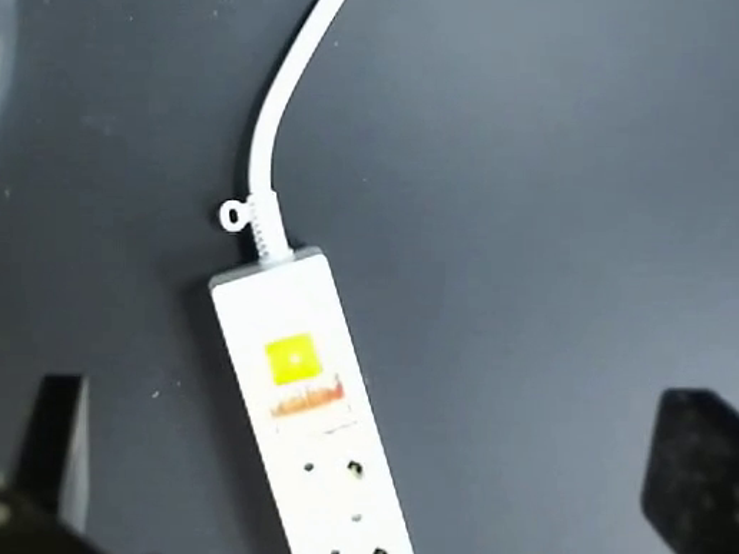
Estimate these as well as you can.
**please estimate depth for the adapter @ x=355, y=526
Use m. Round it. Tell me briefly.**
Estimated at 0.45 m.

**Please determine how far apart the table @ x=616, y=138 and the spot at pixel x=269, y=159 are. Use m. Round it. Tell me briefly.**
0.15 m

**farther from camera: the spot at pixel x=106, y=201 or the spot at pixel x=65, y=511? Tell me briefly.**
The spot at pixel x=106, y=201, I'd say.

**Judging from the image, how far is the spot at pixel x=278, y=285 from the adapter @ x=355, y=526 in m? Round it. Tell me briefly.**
I get 0.11 m.

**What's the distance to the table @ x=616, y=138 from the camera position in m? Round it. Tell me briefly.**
About 0.48 m.

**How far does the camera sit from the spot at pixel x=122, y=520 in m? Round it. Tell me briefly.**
It's 0.47 m away.

